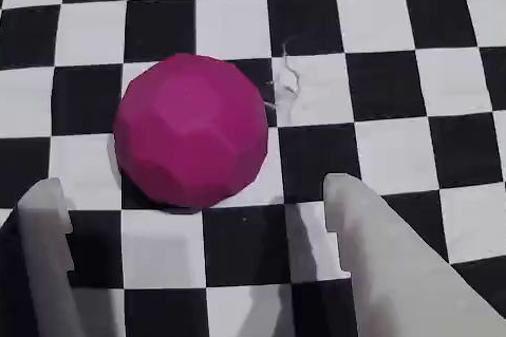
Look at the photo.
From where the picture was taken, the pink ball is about 113 mm away.
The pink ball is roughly 33 mm across.
